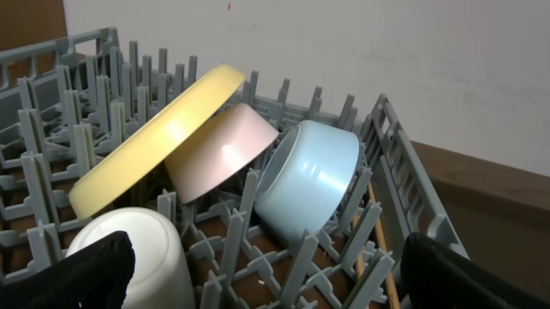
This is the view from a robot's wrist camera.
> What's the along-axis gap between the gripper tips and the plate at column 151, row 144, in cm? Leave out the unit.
9.4
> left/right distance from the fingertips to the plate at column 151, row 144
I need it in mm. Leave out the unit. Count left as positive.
69
